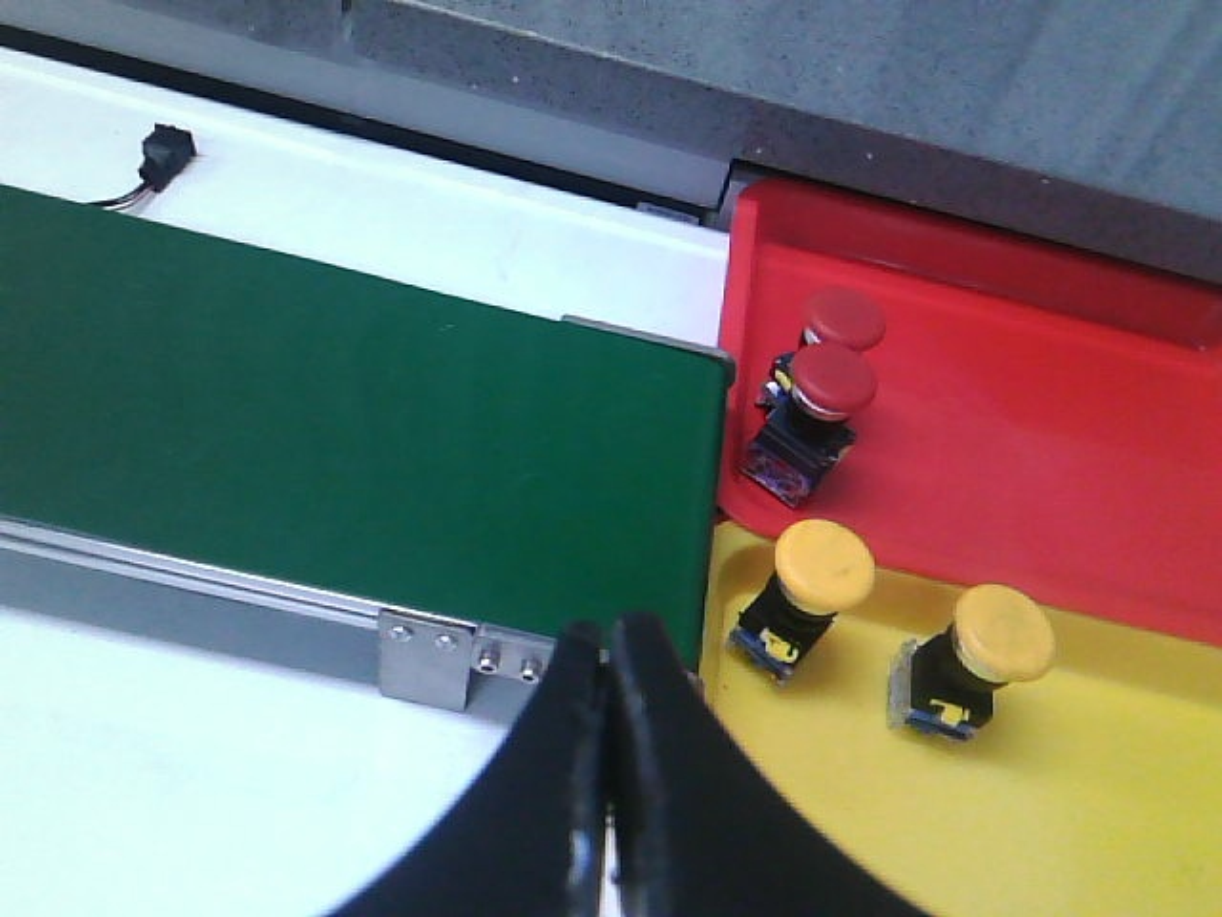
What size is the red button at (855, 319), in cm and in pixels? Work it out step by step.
Physical size ≈ 3.6 cm
Edges: (807, 307), (884, 327)
Apparent size = √((884 − 807)² + (327 − 307)²) = 80 px
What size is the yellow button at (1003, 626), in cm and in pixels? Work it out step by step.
Physical size ≈ 3.6 cm
Edges: (998, 585), (1011, 681)
Apparent size = √((1011 − 998)² + (681 − 585)²) = 97 px
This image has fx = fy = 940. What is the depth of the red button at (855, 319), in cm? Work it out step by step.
Distance from the camera = focal length × physical size ÷ apparent size = 940 × 3.6 ÷ 80 = 42.3 cm
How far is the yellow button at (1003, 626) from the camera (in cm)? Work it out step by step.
Distance from the camera = focal length × physical size ÷ apparent size = 940 × 3.6 ÷ 97 = 34.9 cm
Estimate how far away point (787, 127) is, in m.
0.505
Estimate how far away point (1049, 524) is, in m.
0.472
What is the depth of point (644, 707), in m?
0.089
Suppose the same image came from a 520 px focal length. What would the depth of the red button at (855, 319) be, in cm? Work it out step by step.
Distance from the camera = focal length × physical size ÷ apparent size = 520 × 3.6 ÷ 80 = 23.4 cm
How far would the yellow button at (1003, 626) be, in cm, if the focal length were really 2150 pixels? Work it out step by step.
Distance from the camera = focal length × physical size ÷ apparent size = 2150 × 3.6 ÷ 97 = 79.8 cm
